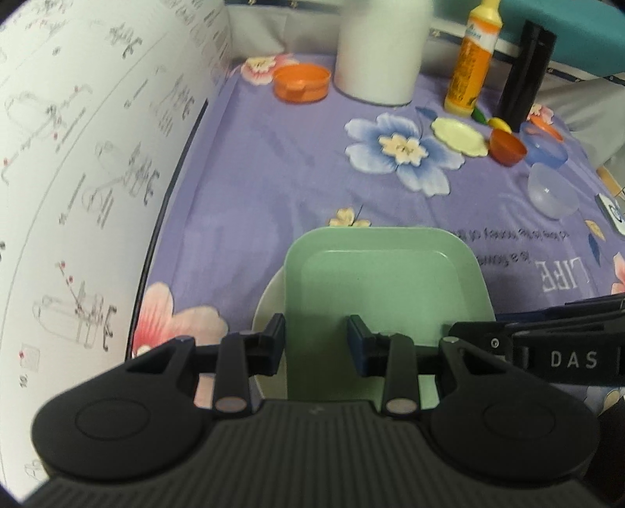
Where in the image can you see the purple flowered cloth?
(274,176)

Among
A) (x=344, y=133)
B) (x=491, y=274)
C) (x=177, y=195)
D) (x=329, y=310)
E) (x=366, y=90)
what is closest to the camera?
(x=329, y=310)

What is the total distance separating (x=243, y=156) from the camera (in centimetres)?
32.1

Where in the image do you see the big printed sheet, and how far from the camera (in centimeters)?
(78, 156), 18.2 centimeters

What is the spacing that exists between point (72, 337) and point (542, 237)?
0.505 metres

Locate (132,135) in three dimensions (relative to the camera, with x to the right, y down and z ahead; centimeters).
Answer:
(-18.8, -11.9, 23.9)

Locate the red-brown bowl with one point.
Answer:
(508, 147)

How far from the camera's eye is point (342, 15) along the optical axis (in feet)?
1.127

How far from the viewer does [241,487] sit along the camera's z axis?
0.036m

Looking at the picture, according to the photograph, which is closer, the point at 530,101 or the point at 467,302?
the point at 467,302

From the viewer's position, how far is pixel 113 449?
0.120ft

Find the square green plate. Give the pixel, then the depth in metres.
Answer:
(385, 285), 0.186 metres

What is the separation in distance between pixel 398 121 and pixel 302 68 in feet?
0.624

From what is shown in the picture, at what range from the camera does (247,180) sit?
0.302m

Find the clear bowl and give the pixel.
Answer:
(553, 195)

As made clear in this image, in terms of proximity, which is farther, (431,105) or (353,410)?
(431,105)

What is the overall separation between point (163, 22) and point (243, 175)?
0.254 m

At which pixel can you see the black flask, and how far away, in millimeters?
(527,74), 340 millimeters

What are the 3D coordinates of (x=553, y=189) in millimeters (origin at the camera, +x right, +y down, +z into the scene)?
(362, -93, 322)

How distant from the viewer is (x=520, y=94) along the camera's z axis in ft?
1.234

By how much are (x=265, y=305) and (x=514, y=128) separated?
553mm

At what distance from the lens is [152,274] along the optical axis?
0.243m

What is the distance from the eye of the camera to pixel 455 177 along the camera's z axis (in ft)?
1.082
